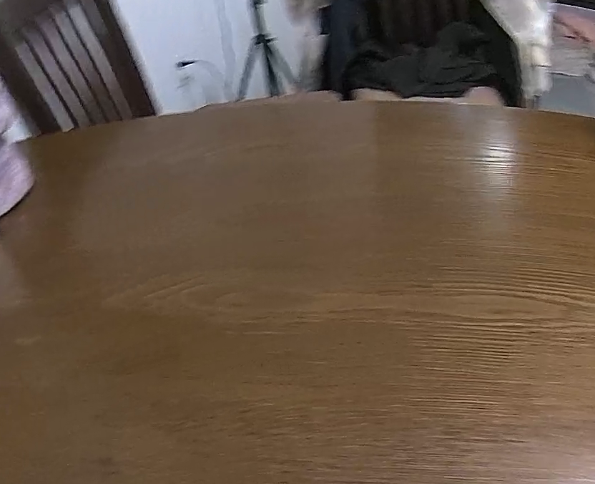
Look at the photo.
Q: Distance of the surface at (x=400, y=328) from the lens?
A: 400 mm
Q: Camera-to-surface at (x=409, y=366) range?
A: 373 mm
Q: Depth to the surface at (x=570, y=291), please.
A: 415 mm
Q: What depth does the camera see the surface at (x=218, y=63) at?
A: 1719 mm
Q: What's the distance to the surface at (x=18, y=455) from the camera position?
A: 341 mm
Q: How far into the scene is the surface at (x=184, y=407), counting from the camera?
A: 363 mm
Q: Find the depth of the surface at (x=131, y=250).
A: 504 mm
